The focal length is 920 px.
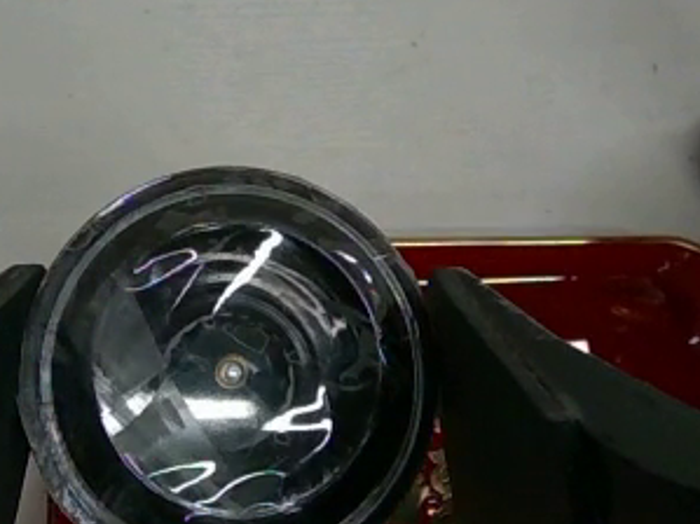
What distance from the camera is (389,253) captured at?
14.7 cm

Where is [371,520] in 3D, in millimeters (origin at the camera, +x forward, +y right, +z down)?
(136, 3, 37)

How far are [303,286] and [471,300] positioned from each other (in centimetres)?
2.7

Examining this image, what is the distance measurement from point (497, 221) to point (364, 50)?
0.271 feet

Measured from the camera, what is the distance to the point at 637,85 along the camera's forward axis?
1.238ft

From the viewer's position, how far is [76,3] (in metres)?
0.326

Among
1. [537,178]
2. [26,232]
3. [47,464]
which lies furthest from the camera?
[537,178]

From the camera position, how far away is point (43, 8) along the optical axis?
0.322 m

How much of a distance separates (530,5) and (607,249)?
11.1 centimetres

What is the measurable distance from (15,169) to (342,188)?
0.115 m

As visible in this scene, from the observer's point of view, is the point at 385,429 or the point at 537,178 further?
the point at 537,178

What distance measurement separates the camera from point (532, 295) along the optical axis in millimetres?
334

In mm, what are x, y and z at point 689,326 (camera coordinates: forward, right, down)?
(343, 122, 23)

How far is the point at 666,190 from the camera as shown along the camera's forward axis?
0.365 meters

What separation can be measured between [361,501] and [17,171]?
0.213 m

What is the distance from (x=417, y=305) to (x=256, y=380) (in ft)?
0.093

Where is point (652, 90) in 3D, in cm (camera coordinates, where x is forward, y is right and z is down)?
(37.8, 12.2, -7.0)

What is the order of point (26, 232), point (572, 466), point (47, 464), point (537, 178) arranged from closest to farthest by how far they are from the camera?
1. point (572, 466)
2. point (47, 464)
3. point (26, 232)
4. point (537, 178)

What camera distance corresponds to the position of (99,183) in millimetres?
308

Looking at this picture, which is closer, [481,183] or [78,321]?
[78,321]

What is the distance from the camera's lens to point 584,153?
361 mm

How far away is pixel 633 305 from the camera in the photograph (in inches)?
13.49

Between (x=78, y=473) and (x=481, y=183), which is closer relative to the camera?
(x=78, y=473)
